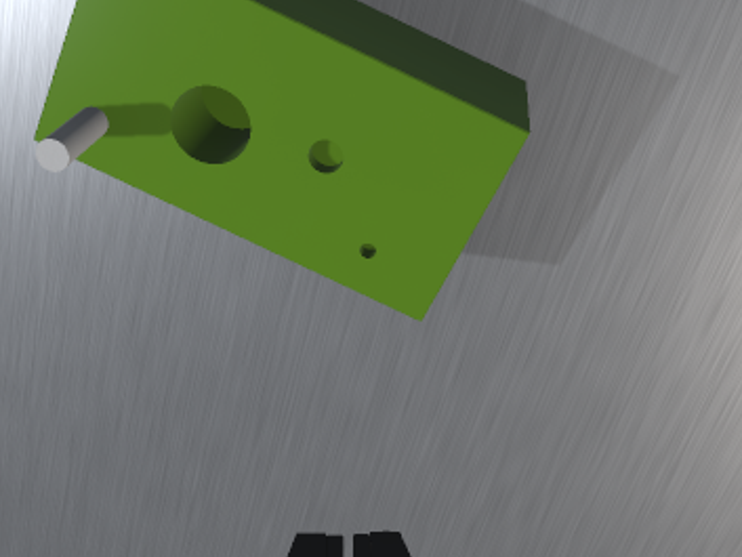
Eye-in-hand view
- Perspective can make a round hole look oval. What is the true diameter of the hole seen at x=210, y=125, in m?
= 0.024
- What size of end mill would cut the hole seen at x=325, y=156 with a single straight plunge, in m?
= 0.010
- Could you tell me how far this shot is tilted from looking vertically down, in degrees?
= 29
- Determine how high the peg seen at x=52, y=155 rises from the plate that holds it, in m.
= 0.029
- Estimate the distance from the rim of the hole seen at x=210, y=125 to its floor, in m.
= 0.033
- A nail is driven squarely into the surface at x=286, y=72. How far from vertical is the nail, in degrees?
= 0
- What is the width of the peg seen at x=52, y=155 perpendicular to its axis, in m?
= 0.010
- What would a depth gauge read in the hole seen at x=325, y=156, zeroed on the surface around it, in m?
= 0.006
